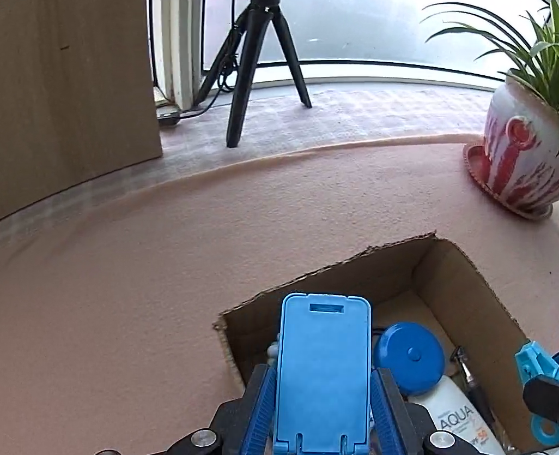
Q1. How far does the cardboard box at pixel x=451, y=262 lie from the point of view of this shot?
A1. 21.6 centimeters

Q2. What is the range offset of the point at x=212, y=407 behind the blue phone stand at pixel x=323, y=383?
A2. 8.7 centimeters

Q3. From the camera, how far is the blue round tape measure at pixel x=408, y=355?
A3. 19.0 centimeters

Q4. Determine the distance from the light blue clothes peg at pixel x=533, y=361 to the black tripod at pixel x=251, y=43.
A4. 37.0 centimeters

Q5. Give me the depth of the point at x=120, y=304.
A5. 23.7 centimeters

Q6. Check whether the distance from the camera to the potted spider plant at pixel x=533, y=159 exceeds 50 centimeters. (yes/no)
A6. no

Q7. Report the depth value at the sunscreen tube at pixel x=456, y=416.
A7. 16.5 centimeters

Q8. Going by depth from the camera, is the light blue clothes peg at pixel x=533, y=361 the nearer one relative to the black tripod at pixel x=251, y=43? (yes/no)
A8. yes

